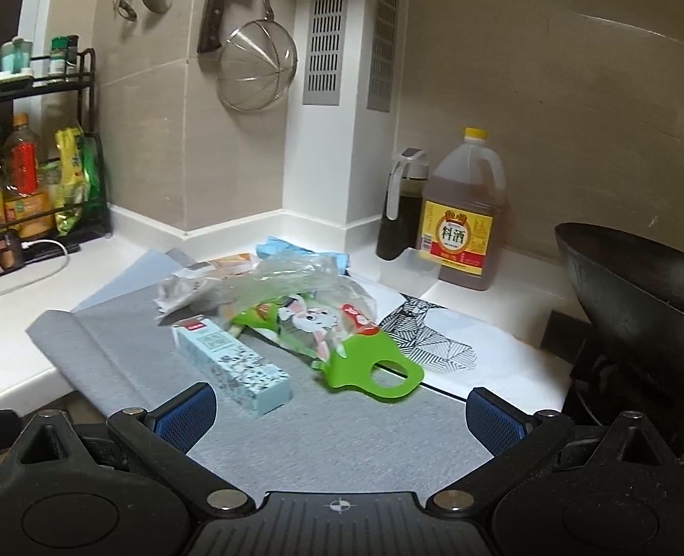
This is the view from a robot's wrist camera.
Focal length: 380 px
Operator: For this image, determine the depth of point <103, 444>. In cm, please. A rough figure will do.
Robot: 7 cm
Operator: For this image, determine the depth of point <529, 388>. In cm, please. A rough figure will do.
Robot: 34 cm
Operator: For this image, determine the depth of point <316, 310>. In cm, please. A rough figure will do.
Robot: 39 cm
Operator: For this image, determine the depth of point <380, 422>. In cm, please. A rough figure will do.
Robot: 30 cm
Operator: For this image, determine the depth of point <186, 434>. In cm, please. A rough figure will do.
Robot: 10 cm
Operator: For this image, determine the depth of point <266, 393>. In cm, please. A rough figure will do.
Robot: 30 cm
Operator: Where along the depth axis is point <145, 368>, counting from the camera in cm? A rough figure will do.
Robot: 32 cm
Operator: I want to know how far point <316, 310> is from point <103, 444>. In cm, please. A rough figure will do.
Robot: 32 cm
